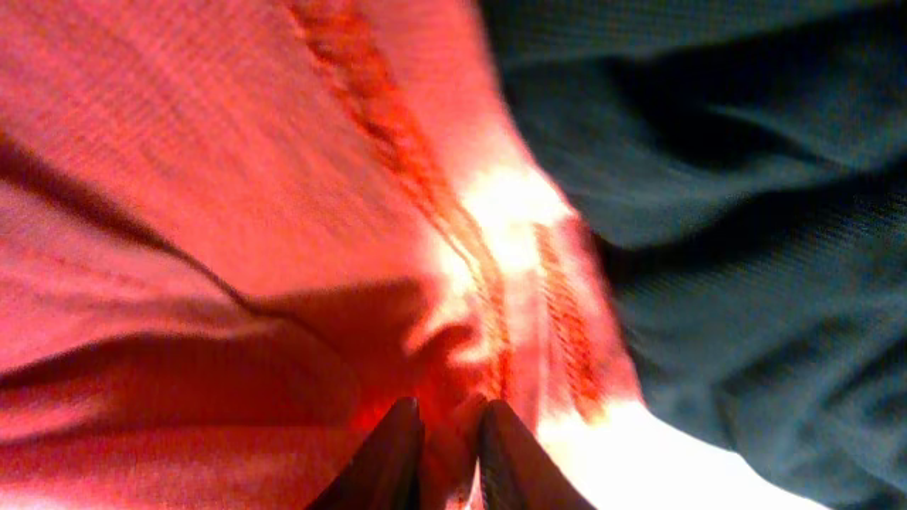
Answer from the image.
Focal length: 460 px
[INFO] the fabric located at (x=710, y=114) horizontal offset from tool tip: Right: 3cm
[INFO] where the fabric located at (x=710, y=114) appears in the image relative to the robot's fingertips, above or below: Above
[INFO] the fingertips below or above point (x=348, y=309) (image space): Below
